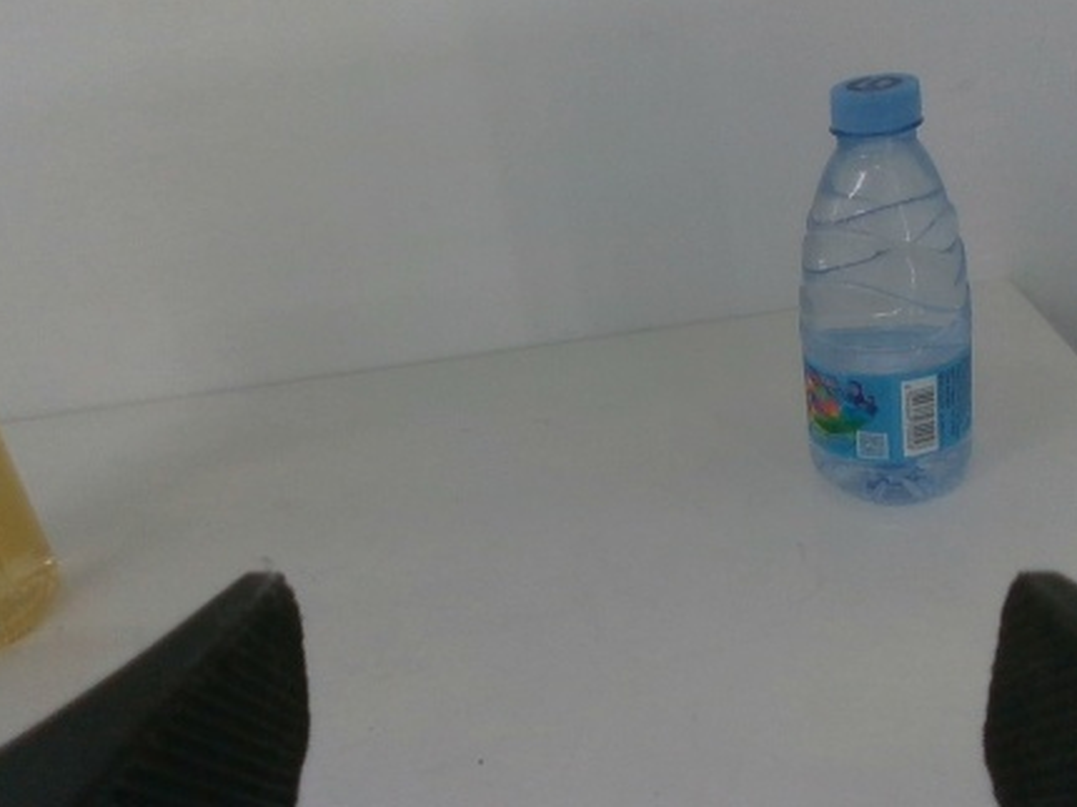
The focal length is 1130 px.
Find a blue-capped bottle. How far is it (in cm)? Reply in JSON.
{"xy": [885, 296], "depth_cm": 41.2}
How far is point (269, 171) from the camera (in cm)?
60.7
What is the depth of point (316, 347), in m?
0.654
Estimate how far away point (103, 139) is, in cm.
59.9
